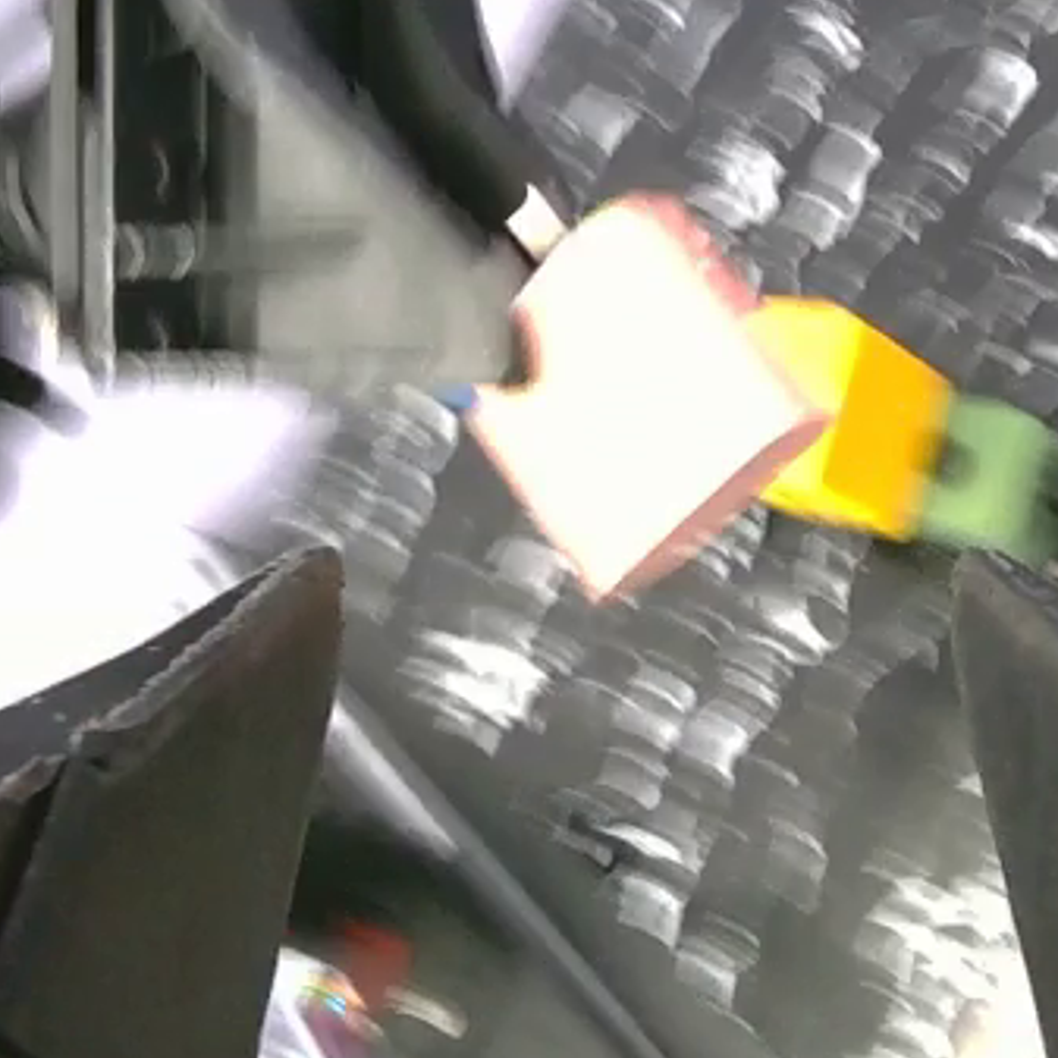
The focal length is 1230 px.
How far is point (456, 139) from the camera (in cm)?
22.7
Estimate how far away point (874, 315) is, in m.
0.51
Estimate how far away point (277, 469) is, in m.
0.78
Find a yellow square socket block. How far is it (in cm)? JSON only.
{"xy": [868, 472], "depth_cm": 40.1}
